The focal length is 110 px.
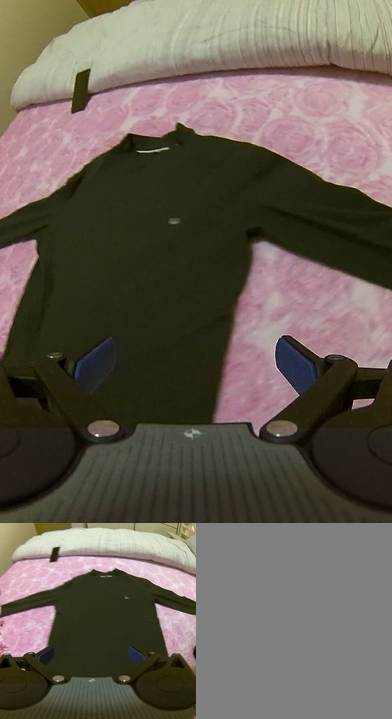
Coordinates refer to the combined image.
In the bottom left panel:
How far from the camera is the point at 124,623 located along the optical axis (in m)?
0.48

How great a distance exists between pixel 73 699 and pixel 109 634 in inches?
16.51

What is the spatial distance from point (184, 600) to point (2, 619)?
1.14 m

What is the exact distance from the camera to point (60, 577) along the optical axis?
69.3 cm

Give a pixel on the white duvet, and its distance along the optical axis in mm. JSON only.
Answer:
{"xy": [101, 542], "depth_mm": 767}

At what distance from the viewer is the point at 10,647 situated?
0.43 m

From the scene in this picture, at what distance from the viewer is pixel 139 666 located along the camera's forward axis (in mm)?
75

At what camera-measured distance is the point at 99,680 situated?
0.06m

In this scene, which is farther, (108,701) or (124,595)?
(124,595)

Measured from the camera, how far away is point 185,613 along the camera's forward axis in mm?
510

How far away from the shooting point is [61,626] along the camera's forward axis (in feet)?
1.61

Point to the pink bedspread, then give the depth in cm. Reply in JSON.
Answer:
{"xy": [30, 586], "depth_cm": 67.5}

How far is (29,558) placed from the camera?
2.978ft

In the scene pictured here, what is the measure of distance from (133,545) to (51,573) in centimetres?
67.0

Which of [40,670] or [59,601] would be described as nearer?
[40,670]

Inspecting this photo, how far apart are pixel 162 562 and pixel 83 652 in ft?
2.94

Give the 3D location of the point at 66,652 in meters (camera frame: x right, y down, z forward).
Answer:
(-0.125, 0.125, 0.425)

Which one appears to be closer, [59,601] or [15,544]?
[59,601]

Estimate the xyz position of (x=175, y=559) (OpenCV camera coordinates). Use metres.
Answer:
(0.646, -0.499, 0.653)
